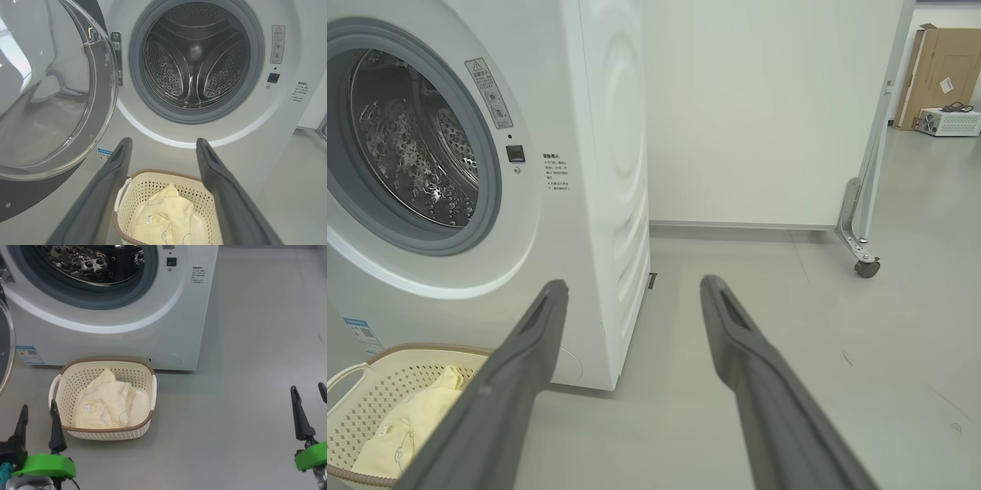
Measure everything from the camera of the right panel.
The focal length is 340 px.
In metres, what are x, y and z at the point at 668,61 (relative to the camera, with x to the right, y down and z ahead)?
(0.039, -0.493, 0.905)

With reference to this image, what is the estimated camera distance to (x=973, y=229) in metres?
1.19

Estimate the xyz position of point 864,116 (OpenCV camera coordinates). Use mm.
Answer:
(566, -348, 933)

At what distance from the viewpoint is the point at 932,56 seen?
237.2 centimetres

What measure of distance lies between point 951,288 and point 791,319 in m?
0.46

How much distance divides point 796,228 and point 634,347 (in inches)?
26.67

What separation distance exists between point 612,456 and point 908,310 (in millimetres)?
766

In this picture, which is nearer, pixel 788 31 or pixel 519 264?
pixel 519 264

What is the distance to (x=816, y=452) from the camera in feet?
0.20

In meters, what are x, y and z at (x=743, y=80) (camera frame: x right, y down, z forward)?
(0.240, -0.438, 0.915)

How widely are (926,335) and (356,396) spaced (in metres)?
1.12

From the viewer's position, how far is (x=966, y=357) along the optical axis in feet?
2.31

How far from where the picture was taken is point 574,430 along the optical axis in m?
0.58

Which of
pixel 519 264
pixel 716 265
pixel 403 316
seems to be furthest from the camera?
pixel 716 265

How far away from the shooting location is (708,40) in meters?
0.87

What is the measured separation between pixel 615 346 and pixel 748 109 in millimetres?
732

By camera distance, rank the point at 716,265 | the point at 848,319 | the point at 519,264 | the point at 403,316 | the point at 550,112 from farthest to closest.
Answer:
the point at 716,265 > the point at 848,319 > the point at 403,316 > the point at 519,264 > the point at 550,112

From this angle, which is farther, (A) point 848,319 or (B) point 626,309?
(A) point 848,319

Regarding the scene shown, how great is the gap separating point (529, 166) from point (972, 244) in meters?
1.35

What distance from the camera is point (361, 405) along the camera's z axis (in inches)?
20.53

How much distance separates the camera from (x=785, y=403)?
0.07m

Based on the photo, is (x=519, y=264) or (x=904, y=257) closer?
(x=519, y=264)

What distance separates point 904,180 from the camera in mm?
1651
